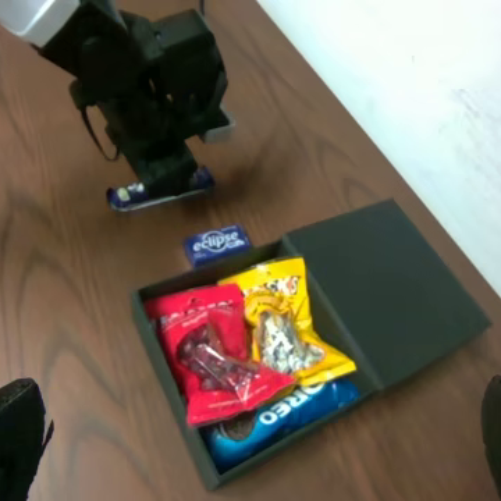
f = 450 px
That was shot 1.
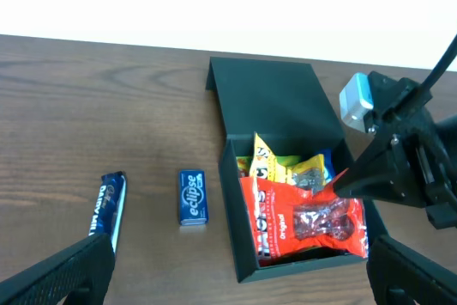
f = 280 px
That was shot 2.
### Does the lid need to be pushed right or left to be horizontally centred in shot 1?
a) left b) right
a) left

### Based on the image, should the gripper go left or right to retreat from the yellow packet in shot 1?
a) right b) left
b) left

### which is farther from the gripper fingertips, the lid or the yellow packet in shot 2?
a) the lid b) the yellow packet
a) the lid

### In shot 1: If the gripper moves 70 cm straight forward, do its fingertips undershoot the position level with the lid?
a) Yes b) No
b) No

